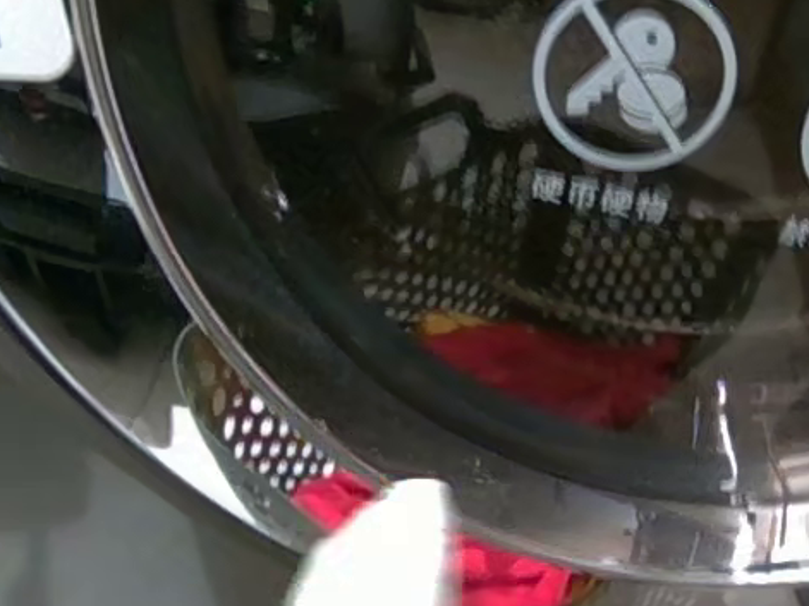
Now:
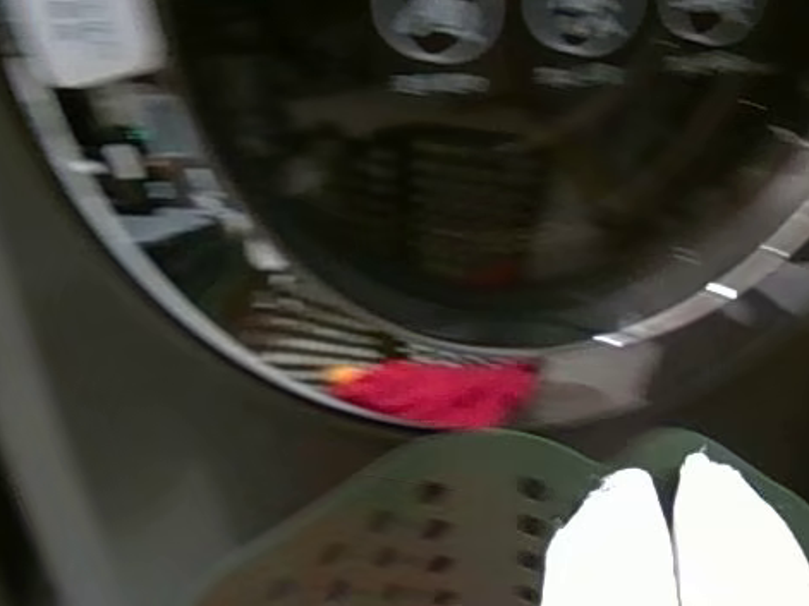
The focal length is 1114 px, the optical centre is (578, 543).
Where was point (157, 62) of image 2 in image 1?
[72, 73]
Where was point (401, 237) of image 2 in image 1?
[472, 374]
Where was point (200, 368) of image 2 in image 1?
[129, 467]
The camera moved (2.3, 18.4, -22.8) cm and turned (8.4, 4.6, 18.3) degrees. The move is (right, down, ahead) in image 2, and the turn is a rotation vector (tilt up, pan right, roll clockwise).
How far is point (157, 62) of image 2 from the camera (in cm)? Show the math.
Same point in image 1: (72, 73)
Lens distortion: small
With the camera's turn undone = (72, 73) rotated by (-8.4, -4.6, -18.3) degrees = (-116, 430)
Disparity in y = 430 - 62 = 368 px
Pixels from centre = 430 - 543 = -113 px
Depth = (focal length * move down - pixels from centre * move ahead) / disparity = (1114 * 18.4 - (-113) * (-22.8)) / 368 = (20497.6 - 2576.4) / 368 = 17921.2 / 368 = 48.7 cm
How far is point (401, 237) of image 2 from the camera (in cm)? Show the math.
Same point in image 1: (472, 374)
Lens distortion: small
With the camera's turn undone = (472, 374) rotated by (-8.4, -4.6, -18.3) degrees = (361, 591)
Disparity in y = 591 - 237 = 354 px
Pixels from centre = 591 - 543 = 48 px
Depth = (focal length * move down - pixels from centre * move ahead) / disparity = (1114 * 18.4 - 48 * (-22.8)) / 354 = (20497.6 - (-1094.4)) / 354 = 21592 / 354 = 61.0 cm
